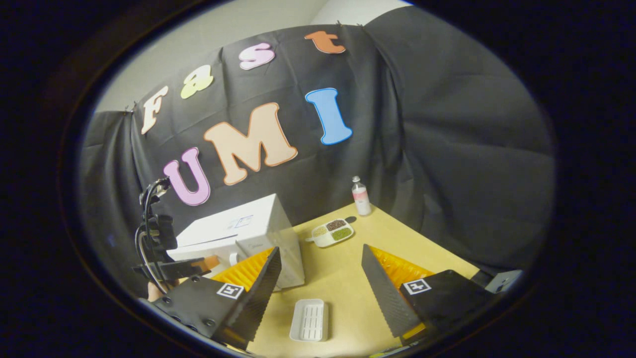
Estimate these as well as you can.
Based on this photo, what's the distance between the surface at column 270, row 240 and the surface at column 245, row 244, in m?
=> 0.059
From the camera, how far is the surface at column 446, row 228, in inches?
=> 26.6
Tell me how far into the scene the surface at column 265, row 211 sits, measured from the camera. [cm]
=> 42.9
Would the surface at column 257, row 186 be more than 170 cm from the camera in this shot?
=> nope
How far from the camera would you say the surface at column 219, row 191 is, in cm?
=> 66.6
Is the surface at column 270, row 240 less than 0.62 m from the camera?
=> yep
